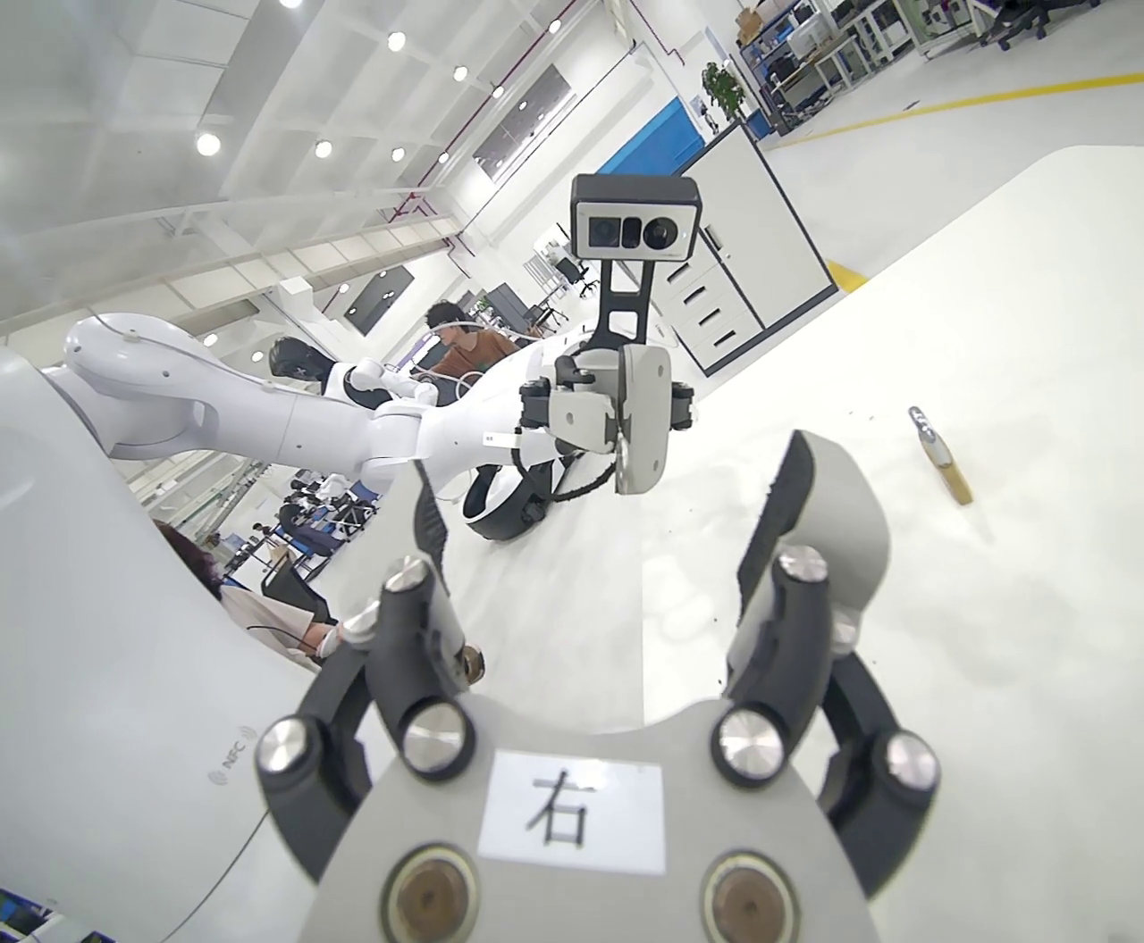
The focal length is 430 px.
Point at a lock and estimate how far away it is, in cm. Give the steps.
Pixel: (937, 456)
Edges: (911, 406), (969, 505)
Size in the image = √((969 − 911)² + (505 − 406)²) = 115 px
Physical size ≈ 6.9 cm
Distance = focal length × physical size ÷ size in the image = 430 × 6.9 ÷ 115 = 25.8 cm
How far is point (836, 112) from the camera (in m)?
4.870
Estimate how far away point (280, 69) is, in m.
3.155
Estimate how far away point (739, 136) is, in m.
1.624
